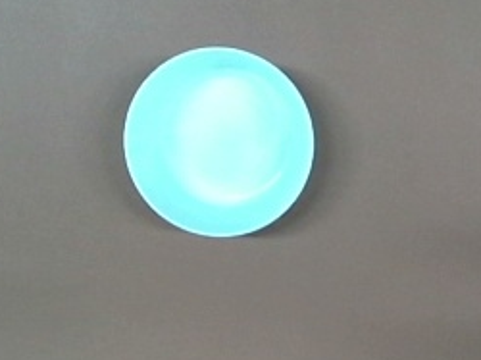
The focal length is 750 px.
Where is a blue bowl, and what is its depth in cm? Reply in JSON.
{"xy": [218, 143], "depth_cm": 50.5}
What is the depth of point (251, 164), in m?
0.51
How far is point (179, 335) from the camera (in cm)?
53.4
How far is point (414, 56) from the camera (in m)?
0.50
